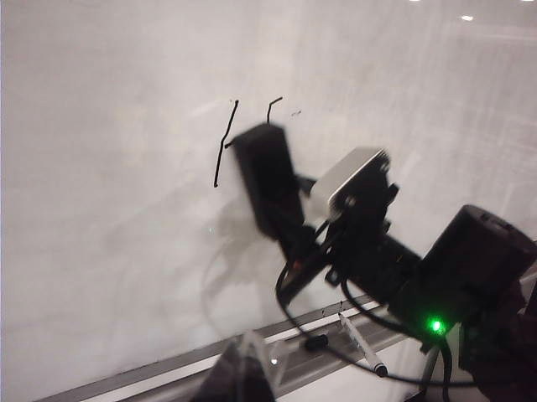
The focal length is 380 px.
- Which image half, right or left, should the arm drop a lid in so it shares a side with the part of the whiteboard near (101, 209)?
= left
- If the camera panned right, would the pale rail near (169, 373)'s distance from the centre of the view grow?
= yes
- For a person standing where the camera is and facing the same way, which hand, left or right, is farther from the pale rail near (169, 373)?
= right
